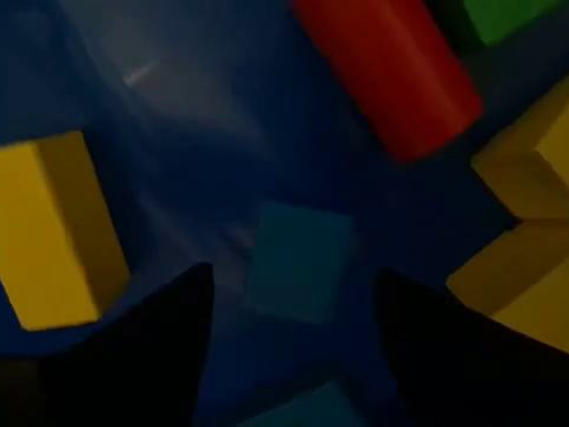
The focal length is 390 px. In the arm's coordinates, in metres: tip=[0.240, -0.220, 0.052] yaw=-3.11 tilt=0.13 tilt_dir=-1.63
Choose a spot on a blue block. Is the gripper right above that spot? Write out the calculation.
Blue block: pixel (296, 260)
Spot straight below the gripper: (288, 247)
Error right in the image ≈ 0.004 m
Error up in the image ≈ -0.004 m
Image right, in the arm's axes = (cos(yaw), sin(yaw)) = (cos(-3.11), sin(-3.11)) = (-1.000, -0.032)
Image up, in the arm's axes = (-sin(yaw), cos(yaw)) = (0.032, -1.000)
Move = error right × image right + error up × image up = 0.004 × (-1.000, -0.032) + (-0.004) × (0.032, -1.000) = (-0.004, 0.004) m
New position = tip + move = (0.240, -0.220) + (-0.004, 0.004) = (0.236, -0.216) m
Distance to move = √((-0.004)² + 0.004²) = 0.006 m
Lined up (within 0.02 m)? 0.006 < 0.02, so yes
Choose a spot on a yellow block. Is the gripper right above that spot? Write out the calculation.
Yellow block: pixel (42, 225)
Spot straight below the gripper: (288, 247)
Error right in the image ≈ -0.079 m
Error up in the image ≈ 0.011 m
Image right, in the arm's axes = (cos(yaw), sin(yaw)) = (cos(-3.11), sin(-3.11)) = (-1.000, -0.032)
Image up, in the arm's axes = (-sin(yaw), cos(yaw)) = (0.032, -1.000)
Move = error right × image right + error up × image up = -0.079 × (-1.000, -0.032) + 0.011 × (0.032, -1.000) = (0.079, -0.008) m
New position = tip + move = (0.240, -0.220) + (0.079, -0.008) = (0.319, -0.228) m
Distance to move = √(0.079² + (-0.008)²) = 0.079 m
Lined up (within 0.02 m)? 0.079 ≥ 0.02, so no
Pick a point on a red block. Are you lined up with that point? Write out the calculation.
Red block: pixel (391, 71)
Spot straight below the gripper: (288, 247)
Error right in the image ≈ 0.027 m
Error up in the image ≈ 0.058 m
Image right, in the arm's axes = (cos(yaw), sin(yaw)) = (cos(-3.11), sin(-3.11)) = (-1.000, -0.032)
Image up, in the arm's axes = (-sin(yaw), cos(yaw)) = (0.032, -1.000)
Move = error right × image right + error up × image up = 0.027 × (-1.000, -0.032) + 0.058 × (0.032, -1.000) = (-0.025, -0.059) m
New position = tip + move = (0.240, -0.220) + (-0.025, -0.059) = (0.215, -0.279) m
Distance to move = √((-0.025)² + (-0.059)²) = 0.064 m
Lined up (within 0.02 m)? 0.064 ≥ 0.02, so no
